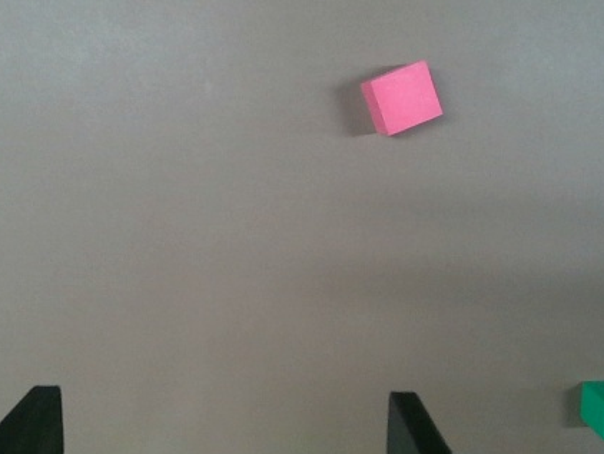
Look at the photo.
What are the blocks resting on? A plain grey surface
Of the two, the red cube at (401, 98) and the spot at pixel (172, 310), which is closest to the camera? red cube at (401, 98)
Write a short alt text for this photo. A robot gripper's view of a pink cube and a partly visible green block on a plain grey surface.
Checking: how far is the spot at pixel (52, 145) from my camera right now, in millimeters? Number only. 615
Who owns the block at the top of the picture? The photo doesn't show who owns it, so I can't tell.
